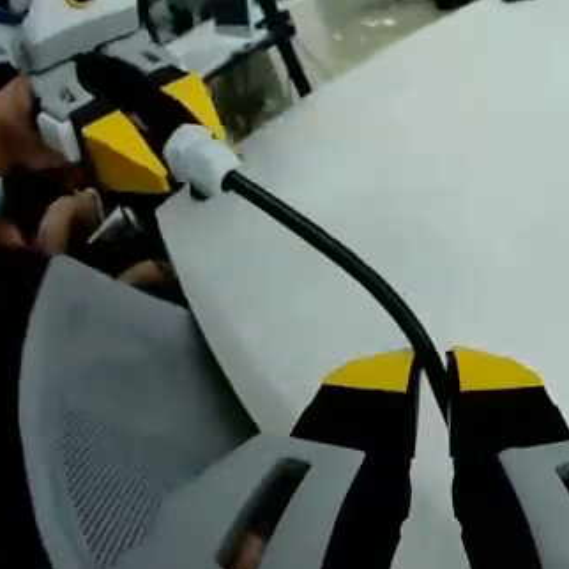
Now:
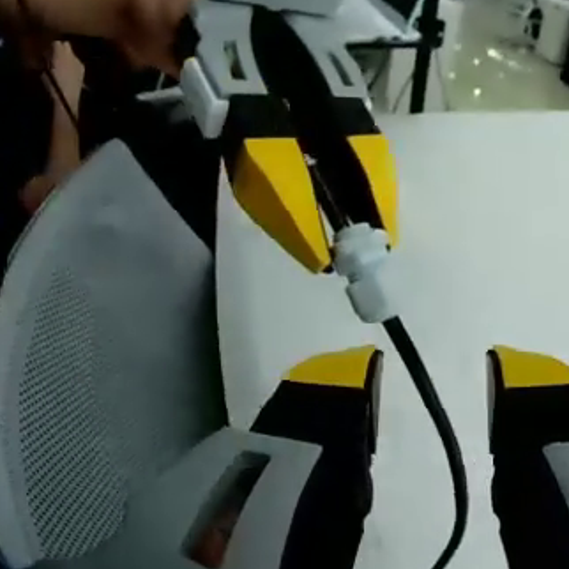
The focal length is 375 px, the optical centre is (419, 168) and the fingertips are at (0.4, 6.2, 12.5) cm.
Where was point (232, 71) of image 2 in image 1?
[68, 102]
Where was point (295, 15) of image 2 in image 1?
[107, 44]
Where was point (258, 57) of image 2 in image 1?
[84, 83]
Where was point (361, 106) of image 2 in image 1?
[171, 69]
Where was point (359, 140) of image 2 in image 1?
[171, 85]
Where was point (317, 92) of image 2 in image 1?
[134, 82]
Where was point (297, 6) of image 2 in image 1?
[104, 37]
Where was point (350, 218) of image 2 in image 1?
[171, 132]
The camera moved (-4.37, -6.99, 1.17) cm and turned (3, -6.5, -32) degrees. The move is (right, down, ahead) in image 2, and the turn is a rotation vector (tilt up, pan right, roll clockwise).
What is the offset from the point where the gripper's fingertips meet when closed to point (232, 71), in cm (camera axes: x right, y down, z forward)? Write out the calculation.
Match in image 1: (68, 102)
Lens distortion: too large to triangulate
Depth by eye: about 13.3 cm
Right of the camera: about -7.5 cm
Down from the camera: about -3.9 cm
Offset = (right, down, depth) - fingertips = (-7.5, -3.9, 13.3) - (0.4, 6.2, 12.5) = (-7.9, -10.1, 0.8) cm
Between the fingers? no
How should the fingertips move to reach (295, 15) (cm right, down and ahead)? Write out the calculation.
Match in image 1: (107, 44)
Lens distortion: too large to triangulate
Depth by eye: about 17.4 cm
Right of the camera: about -6.4 cm
Down from the camera: about -7.9 cm
Offset = (right, down, depth) - fingertips = (-6.4, -7.9, 17.4) - (0.4, 6.2, 12.5) = (-6.8, -14.1, 4.9) cm
Between the fingers? no
